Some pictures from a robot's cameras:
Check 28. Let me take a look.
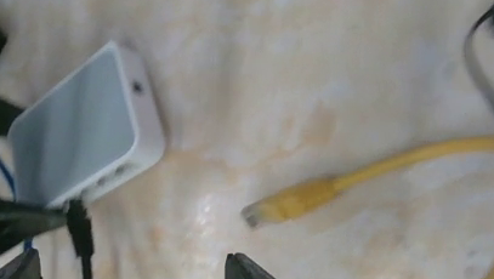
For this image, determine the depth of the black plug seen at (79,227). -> 28 cm
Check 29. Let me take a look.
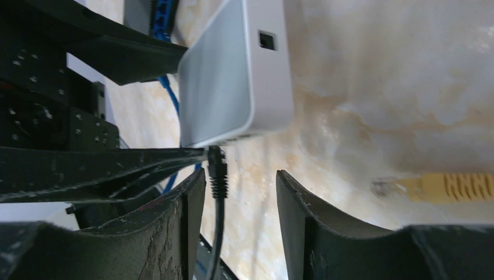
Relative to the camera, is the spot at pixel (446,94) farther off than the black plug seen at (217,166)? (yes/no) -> no
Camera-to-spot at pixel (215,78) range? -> 13 cm
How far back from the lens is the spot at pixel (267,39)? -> 11 cm
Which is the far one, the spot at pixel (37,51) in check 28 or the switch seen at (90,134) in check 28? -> the spot at pixel (37,51) in check 28
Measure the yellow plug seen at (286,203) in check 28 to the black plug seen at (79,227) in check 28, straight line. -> 12 cm
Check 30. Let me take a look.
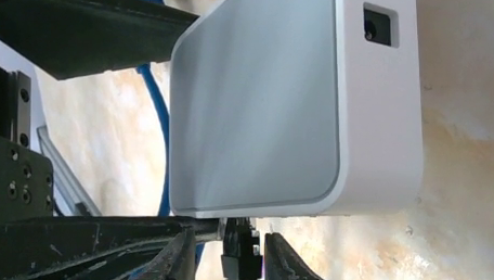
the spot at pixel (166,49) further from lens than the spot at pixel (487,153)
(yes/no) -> yes
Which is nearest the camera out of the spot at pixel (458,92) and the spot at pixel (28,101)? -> the spot at pixel (458,92)
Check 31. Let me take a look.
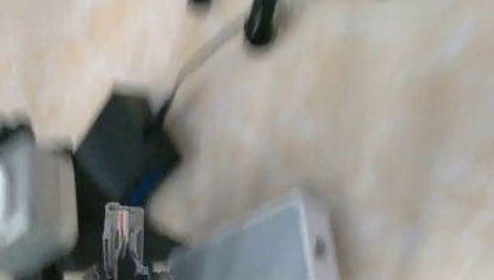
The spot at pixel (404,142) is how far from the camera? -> 31 cm
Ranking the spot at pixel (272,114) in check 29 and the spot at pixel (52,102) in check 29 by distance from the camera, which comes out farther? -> the spot at pixel (52,102) in check 29
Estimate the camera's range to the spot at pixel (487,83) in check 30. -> 12 cm
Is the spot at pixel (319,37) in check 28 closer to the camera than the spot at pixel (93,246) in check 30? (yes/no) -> no
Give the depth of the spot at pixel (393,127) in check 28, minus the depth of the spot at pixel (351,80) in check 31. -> -8 cm
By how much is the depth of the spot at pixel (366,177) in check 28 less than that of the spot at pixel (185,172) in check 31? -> 15 cm
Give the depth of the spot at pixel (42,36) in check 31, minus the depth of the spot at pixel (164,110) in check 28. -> 23 cm
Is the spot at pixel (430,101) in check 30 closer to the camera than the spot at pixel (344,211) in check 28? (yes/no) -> yes
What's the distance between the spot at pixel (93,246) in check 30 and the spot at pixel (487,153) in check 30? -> 11 cm
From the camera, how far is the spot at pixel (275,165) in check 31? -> 35 cm
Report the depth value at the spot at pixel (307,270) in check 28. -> 26 cm
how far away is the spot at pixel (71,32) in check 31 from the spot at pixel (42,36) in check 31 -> 5 cm
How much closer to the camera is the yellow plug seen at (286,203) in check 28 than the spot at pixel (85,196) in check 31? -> 5 cm
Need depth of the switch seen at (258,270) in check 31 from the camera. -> 31 cm
